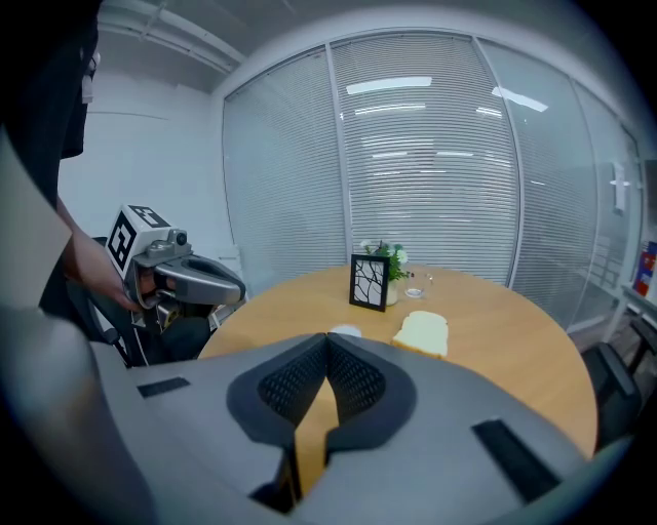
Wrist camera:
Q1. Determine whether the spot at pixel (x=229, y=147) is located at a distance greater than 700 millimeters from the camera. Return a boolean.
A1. true

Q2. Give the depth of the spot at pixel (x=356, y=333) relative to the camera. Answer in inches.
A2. 9.8 inches

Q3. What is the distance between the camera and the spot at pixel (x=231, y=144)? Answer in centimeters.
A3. 103.5 centimeters

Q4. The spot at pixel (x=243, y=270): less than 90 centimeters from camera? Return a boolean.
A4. false

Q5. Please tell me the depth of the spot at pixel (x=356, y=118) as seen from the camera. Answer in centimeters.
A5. 72.1 centimeters

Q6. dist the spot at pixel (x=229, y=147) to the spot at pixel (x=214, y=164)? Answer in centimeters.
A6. 20.8 centimeters

